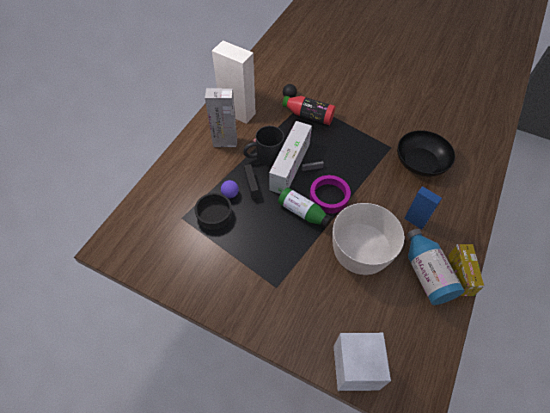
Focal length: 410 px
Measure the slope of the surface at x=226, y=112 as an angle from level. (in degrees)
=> 90
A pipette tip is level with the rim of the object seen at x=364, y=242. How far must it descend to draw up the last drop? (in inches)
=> 2.8
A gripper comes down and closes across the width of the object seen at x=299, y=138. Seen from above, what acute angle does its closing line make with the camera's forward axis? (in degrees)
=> 68
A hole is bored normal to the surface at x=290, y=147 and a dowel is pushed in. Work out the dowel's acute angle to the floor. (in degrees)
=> 90
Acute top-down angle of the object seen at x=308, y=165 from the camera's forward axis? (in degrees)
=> 77
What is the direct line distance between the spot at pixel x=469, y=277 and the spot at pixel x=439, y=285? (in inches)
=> 2.9
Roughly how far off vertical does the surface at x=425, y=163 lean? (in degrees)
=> 90
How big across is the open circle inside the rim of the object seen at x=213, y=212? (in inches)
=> 3.0
